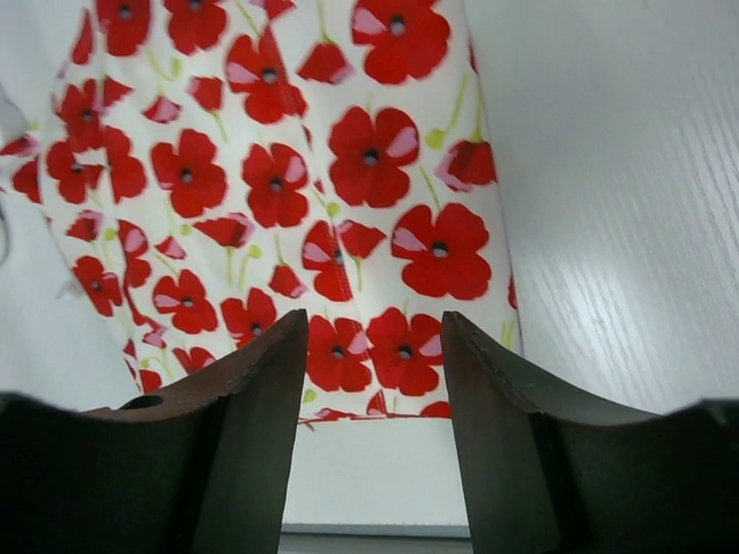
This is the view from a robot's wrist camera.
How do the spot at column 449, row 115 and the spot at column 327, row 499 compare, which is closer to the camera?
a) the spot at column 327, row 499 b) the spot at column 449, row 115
b)

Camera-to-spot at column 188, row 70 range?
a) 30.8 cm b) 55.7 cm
a)

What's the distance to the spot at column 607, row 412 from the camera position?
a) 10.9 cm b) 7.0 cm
b)

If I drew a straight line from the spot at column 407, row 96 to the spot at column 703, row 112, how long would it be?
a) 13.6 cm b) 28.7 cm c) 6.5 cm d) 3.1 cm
a)

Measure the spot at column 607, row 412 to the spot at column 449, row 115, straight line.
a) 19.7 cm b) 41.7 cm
a)

